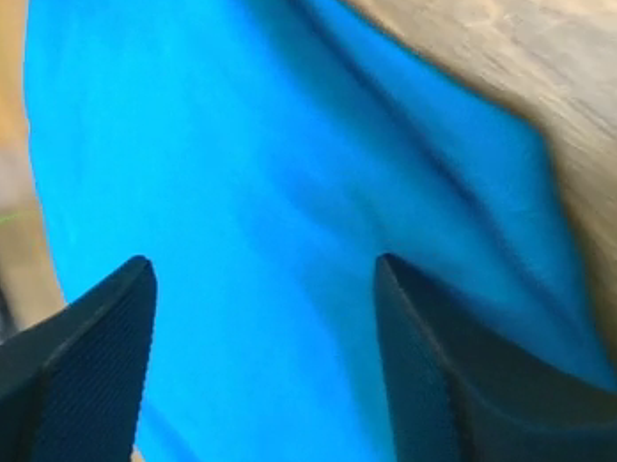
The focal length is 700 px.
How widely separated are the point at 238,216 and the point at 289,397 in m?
0.050

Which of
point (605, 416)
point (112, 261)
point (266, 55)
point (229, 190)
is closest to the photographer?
point (605, 416)

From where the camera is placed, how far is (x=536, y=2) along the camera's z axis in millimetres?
115

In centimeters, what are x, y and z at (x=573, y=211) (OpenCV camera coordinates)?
(4.5, -0.3, 12.1)

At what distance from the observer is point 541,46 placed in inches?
4.61

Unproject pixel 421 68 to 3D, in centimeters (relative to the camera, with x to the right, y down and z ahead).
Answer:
(2.2, -3.1, 13.4)

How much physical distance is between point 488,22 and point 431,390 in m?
0.067

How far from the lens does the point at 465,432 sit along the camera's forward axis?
0.262 ft

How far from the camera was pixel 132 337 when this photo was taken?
131mm

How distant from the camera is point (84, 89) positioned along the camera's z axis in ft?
0.815

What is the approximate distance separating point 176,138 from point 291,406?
8.2 cm

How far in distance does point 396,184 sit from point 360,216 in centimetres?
1.3

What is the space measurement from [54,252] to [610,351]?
0.849 feet

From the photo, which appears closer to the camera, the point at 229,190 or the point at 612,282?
the point at 612,282

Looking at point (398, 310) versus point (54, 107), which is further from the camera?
point (54, 107)

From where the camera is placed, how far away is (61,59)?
0.847ft

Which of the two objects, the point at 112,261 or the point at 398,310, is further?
the point at 112,261

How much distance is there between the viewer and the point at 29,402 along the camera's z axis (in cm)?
8.3

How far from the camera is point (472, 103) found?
0.126m

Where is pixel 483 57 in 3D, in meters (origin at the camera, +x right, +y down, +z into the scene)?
(0.032, -0.032, 0.127)

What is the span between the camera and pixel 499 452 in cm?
6.7

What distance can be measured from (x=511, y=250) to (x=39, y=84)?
0.225 metres

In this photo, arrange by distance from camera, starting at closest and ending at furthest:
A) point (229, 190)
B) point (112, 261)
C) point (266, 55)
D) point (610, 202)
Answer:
1. point (610, 202)
2. point (266, 55)
3. point (229, 190)
4. point (112, 261)
